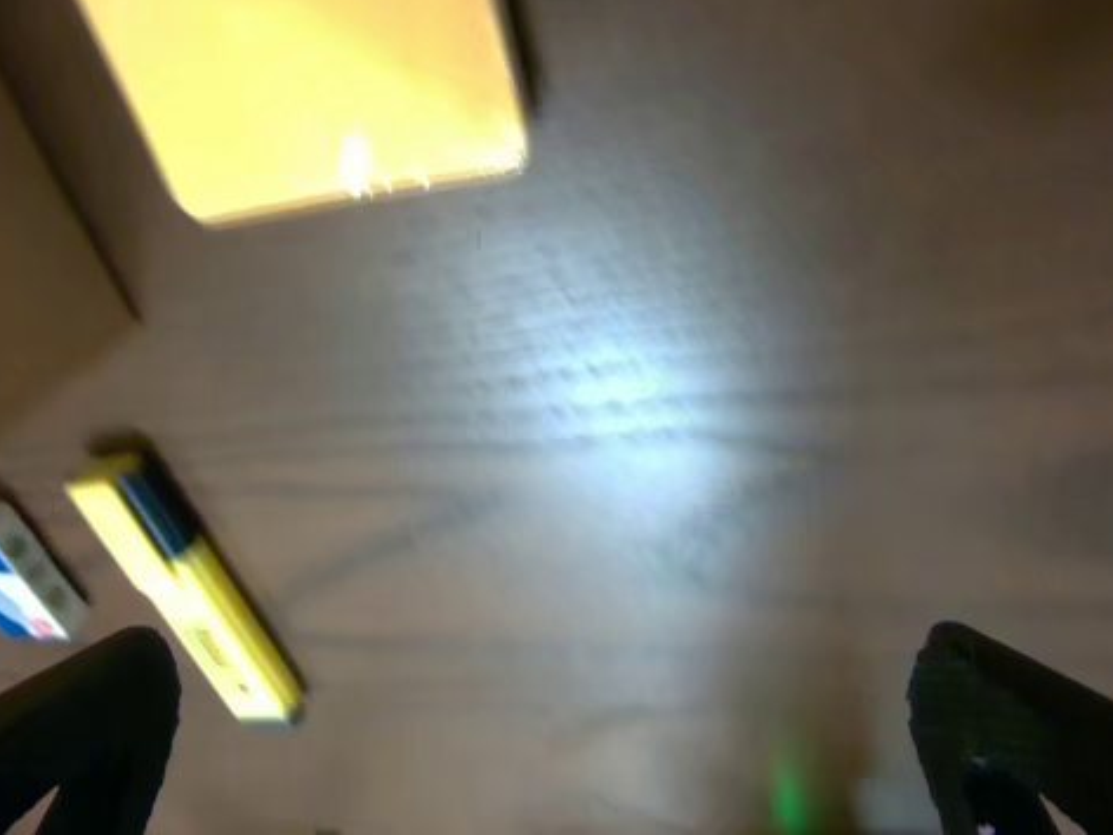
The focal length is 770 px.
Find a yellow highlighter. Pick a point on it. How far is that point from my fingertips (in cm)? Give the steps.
Where the fingertips would meet: pixel (533, 688), depth ≈ 9.5 cm
Yellow highlighter: pixel (126, 494), depth ≈ 21.5 cm
Ahead = object depth - fingertip depth = 21.5 - 9.5 = 12.0 cm
Right of the fingertips ≈ -11.5 cm
Down from the fingertips ≈ -1.0 cm
Total distance = √(ahead² + right² + down²) = √(12.0² + (-11.5)² + (-1.0)²) = 16.7 cm
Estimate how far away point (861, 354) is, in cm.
16.7
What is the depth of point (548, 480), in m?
0.203
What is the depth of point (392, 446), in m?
0.206
